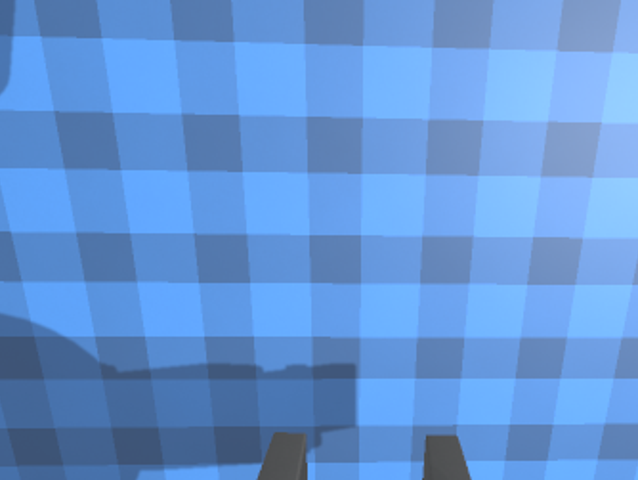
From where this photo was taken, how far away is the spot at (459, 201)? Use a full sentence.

The spot at (459, 201) sits 14.5 centimetres from the camera.

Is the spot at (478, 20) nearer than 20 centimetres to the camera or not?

Yep.

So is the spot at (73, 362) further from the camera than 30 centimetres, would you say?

Nope.

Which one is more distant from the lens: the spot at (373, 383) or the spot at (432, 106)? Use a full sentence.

Measured from the camera, the farther of the spot at (373, 383) and the spot at (432, 106) is the spot at (373, 383).

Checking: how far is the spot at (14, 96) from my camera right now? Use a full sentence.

The depth of the spot at (14, 96) is 14.6 centimetres.

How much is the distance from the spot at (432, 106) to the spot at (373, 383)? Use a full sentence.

The segment joining the spot at (432, 106) and the spot at (373, 383) has a length of 8.2 centimetres.

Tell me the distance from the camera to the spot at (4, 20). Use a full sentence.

From the viewpoint of this photo, the spot at (4, 20) is 14.1 centimetres away.

